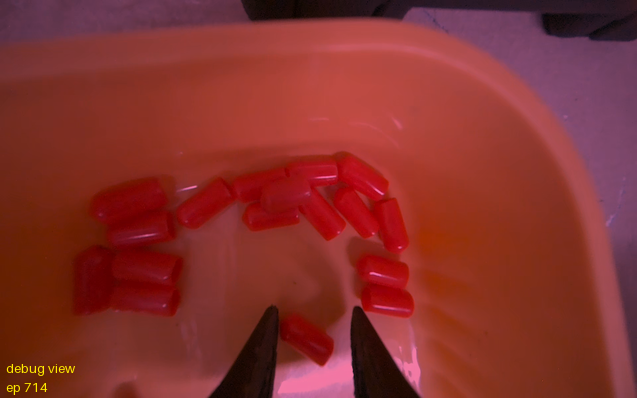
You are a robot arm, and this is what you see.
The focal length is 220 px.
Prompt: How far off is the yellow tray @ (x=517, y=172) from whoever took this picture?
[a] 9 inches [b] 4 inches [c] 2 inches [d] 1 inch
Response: [c] 2 inches

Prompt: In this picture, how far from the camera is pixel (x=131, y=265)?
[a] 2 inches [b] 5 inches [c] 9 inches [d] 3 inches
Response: [d] 3 inches

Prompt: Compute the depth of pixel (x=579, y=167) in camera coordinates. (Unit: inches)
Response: 2 inches

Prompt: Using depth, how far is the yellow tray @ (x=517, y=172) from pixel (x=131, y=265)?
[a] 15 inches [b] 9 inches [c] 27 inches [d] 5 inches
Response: [d] 5 inches

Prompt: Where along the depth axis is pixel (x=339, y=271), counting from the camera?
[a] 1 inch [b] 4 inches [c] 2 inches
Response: [b] 4 inches

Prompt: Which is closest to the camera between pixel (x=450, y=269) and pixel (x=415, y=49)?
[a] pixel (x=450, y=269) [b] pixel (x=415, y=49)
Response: [b] pixel (x=415, y=49)

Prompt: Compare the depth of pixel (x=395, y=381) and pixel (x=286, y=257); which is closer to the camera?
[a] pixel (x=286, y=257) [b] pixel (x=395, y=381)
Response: [b] pixel (x=395, y=381)

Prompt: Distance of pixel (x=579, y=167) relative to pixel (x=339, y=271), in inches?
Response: 3 inches

